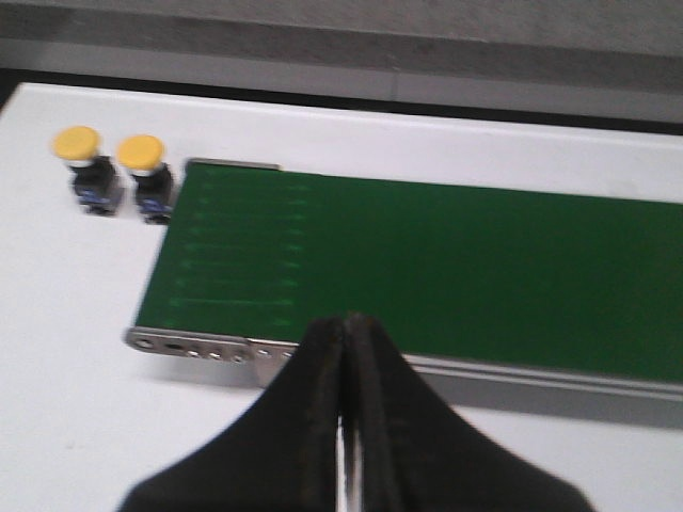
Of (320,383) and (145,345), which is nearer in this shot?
(320,383)

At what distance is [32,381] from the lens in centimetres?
38.1

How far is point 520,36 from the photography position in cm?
49.4

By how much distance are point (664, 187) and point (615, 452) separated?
0.278 meters

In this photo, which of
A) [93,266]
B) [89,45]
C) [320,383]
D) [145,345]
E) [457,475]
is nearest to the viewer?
[457,475]

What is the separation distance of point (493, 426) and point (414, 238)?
144 millimetres

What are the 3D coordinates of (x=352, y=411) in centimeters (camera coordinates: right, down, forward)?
(0.2, 3.5, 10.3)

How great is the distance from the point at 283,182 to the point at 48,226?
22.0cm

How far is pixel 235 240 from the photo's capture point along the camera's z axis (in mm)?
383

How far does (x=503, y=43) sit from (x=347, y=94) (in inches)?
6.57

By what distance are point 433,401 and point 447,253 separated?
0.306 m

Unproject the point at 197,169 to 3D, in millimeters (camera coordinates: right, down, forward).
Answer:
(-116, -51, 422)

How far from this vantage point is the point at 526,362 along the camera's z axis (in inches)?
13.04

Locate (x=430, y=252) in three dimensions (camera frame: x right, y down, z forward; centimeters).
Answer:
(6.5, 1.5, 38.3)

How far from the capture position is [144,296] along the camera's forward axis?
13.81 inches

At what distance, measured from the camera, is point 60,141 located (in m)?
0.425

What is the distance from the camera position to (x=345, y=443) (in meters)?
0.108

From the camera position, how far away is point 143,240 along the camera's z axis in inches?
18.14

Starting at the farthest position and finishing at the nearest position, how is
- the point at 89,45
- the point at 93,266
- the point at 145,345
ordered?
the point at 89,45
the point at 93,266
the point at 145,345

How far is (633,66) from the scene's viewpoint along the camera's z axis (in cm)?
50.0

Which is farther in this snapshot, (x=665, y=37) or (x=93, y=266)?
(x=665, y=37)

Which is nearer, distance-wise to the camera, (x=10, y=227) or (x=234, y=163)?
(x=234, y=163)

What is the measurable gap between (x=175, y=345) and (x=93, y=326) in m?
0.112
